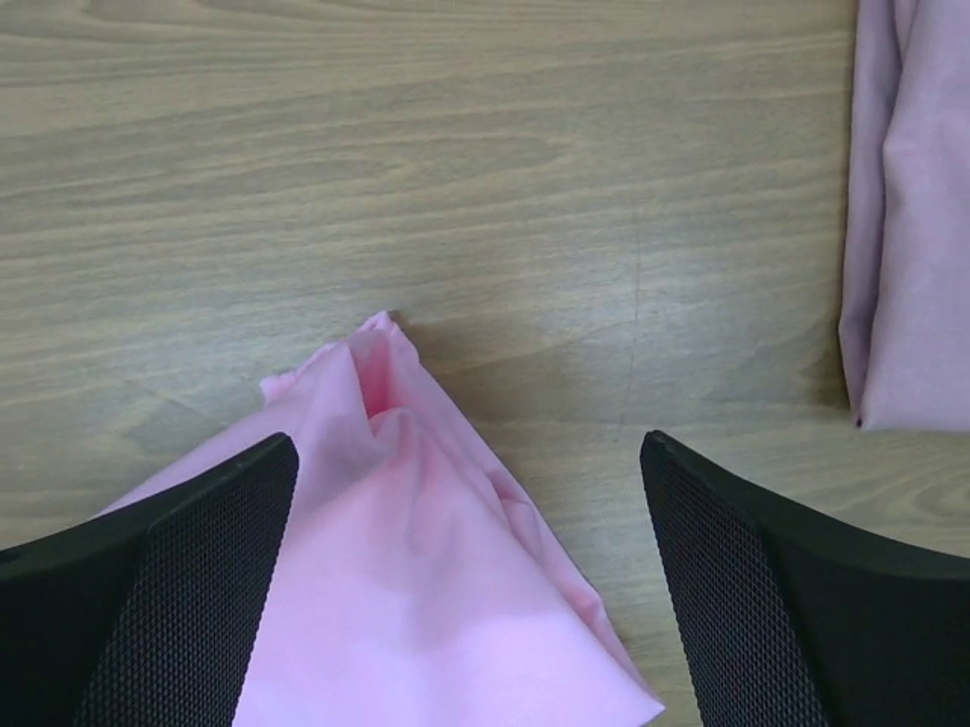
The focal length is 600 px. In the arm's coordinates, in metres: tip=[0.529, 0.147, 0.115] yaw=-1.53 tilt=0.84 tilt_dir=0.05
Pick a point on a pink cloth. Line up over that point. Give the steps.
Pink cloth: pixel (429, 605)
Going straight down, the gripper lands at: (477, 406)
Gap right in the picture ~ -0.015 m
Gap up in the picture ~ -0.062 m
Picture right, in the arm's axes = (cos(yaw), sin(yaw)) = (cos(-1.53), sin(-1.53)) = (0.041, -0.999)
Picture up, in the arm's axes = (-sin(yaw), cos(yaw)) = (0.999, 0.041)
Move = gap right * picture right + gap up * picture up = -0.015 * (0.041, -0.999) + (-0.062) * (0.999, 0.041) = (-0.063, 0.012) m
Goal = tip + move = (0.529, 0.147) + (-0.063, 0.012) = (0.466, 0.159) m
Distance to move = sqrt((-0.063)**2 + 0.012**2) = 0.064 m
Already lined up (within 0.02 m)? 0.064 >= 0.02, so no
